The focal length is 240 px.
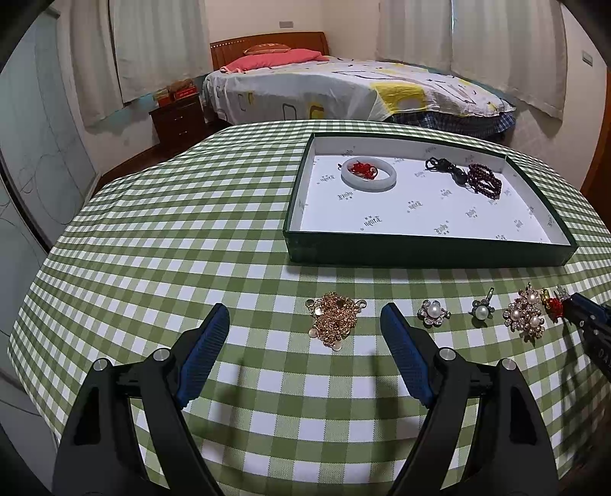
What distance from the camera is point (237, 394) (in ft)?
0.406

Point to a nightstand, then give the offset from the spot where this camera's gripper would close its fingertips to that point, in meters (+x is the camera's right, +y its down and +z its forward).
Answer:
(178, 118), offset (-1.108, -1.145, 1.483)

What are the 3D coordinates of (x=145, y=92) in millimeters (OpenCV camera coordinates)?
(-1453, -1403, 1419)

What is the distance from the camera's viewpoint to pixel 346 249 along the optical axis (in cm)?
17.5

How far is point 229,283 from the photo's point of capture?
0.186 metres

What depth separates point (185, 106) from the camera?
1.575 meters

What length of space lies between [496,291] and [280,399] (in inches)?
7.58

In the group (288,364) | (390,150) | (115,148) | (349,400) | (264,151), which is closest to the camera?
(349,400)

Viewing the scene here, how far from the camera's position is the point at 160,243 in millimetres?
228

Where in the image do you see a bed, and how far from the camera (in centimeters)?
[344,88], 53.8 centimeters

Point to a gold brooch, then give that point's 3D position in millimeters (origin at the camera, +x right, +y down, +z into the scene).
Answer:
(336, 321), at (21, 51, 155)

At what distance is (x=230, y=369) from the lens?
5.37 inches

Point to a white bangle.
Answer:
(369,174)

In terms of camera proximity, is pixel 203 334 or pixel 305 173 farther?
pixel 305 173

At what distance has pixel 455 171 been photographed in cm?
26.5

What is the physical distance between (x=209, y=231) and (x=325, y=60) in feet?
7.773

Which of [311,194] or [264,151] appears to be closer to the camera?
[311,194]

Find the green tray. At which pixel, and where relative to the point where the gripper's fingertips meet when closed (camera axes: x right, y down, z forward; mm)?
(420, 254), offset (90, -28, 38)

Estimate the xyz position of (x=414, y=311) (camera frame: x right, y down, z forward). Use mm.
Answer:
(80, 48, 155)

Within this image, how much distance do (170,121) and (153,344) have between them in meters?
2.127

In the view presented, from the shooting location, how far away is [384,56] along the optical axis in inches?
61.29

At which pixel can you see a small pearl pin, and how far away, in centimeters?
(482, 311), 13.2 centimeters

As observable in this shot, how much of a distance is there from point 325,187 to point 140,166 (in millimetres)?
2305
